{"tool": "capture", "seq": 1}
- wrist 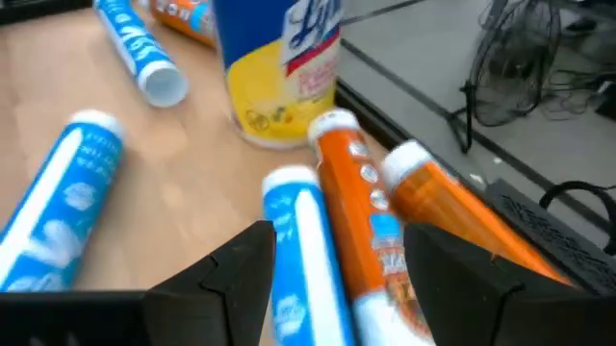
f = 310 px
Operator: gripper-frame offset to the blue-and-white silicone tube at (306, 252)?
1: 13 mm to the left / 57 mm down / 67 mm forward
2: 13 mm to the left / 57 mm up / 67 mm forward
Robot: 1: 13 mm to the left / 57 mm down / 67 mm forward
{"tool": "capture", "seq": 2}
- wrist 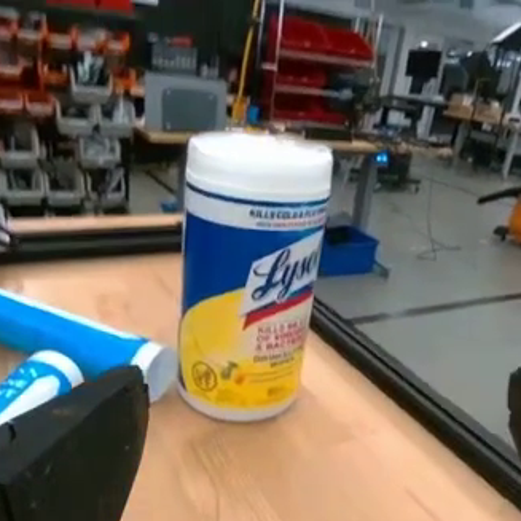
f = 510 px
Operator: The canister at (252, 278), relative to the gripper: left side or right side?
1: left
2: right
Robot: 1: left
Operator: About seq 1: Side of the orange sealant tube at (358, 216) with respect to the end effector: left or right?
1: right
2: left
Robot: 1: right
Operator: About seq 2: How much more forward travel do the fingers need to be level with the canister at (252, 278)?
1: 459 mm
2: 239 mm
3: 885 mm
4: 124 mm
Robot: 2: 239 mm
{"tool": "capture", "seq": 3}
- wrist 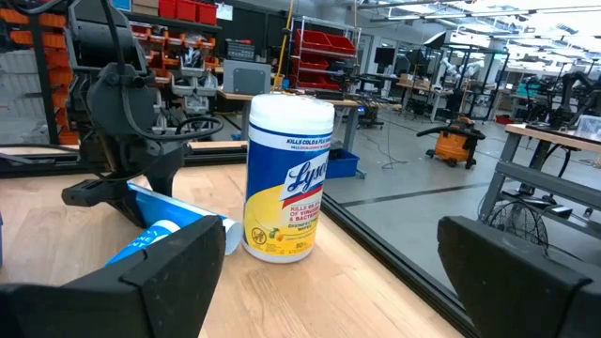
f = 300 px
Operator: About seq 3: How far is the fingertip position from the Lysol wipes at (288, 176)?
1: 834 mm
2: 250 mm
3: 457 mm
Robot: 2: 250 mm
